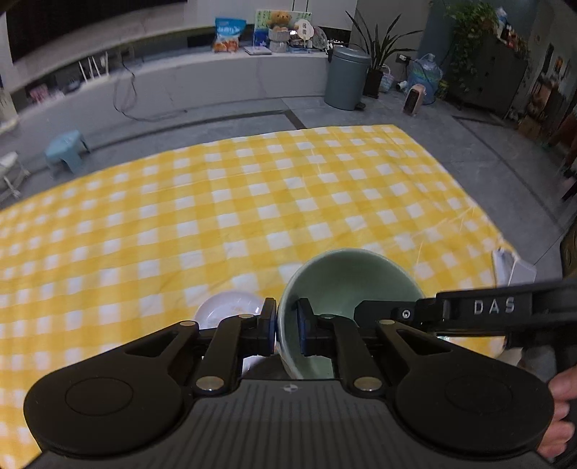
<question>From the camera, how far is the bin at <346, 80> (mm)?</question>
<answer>1416</answer>
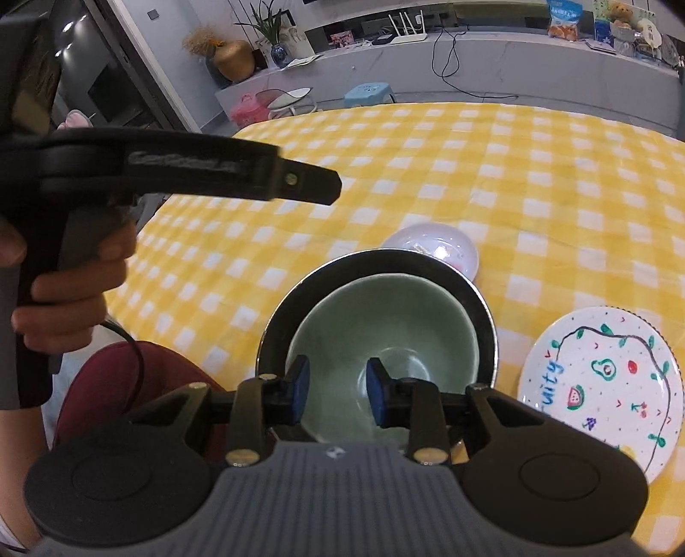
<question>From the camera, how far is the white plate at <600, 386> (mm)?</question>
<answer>158</answer>
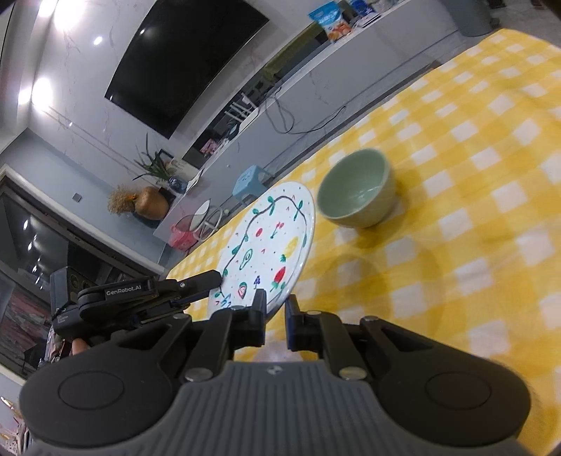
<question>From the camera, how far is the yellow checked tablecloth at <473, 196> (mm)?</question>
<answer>188</answer>
